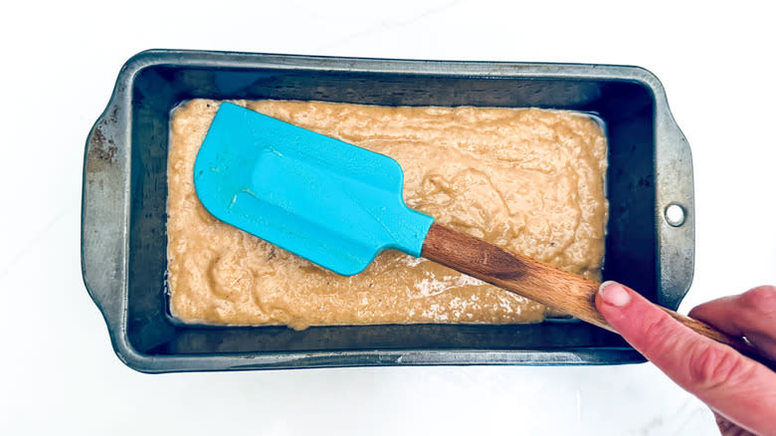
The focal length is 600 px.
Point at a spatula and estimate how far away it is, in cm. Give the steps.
Location: (361, 210)
Edges: (202, 150), (747, 349)
Apparent size = sqrt((747 - 202)^2 + (349 - 150)^2) = 580 px
True size: about 25.5 cm
Distance = focal length * true size / apparent size = 600 * 25.5 / 580 = 26.4 cm
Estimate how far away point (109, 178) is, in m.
0.25
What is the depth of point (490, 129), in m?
0.29
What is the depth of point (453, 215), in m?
0.29
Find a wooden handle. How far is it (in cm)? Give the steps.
Location: (540, 280)
Edges: (424, 244), (761, 357)
Apparent size = sqrt((761 - 424)^2 + (357 - 244)^2) = 355 px
True size: about 14.8 cm
Distance = focal length * true size / apparent size = 600 * 14.8 / 355 = 25.0 cm
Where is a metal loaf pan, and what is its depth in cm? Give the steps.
Location: (385, 85)
Edges: (82, 219), (688, 194)
Apparent size = sqrt((688 - 82)^2 + (219 - 194)^2) = 607 px
True size: about 26.8 cm
Distance = focal length * true size / apparent size = 600 * 26.8 / 607 = 26.5 cm
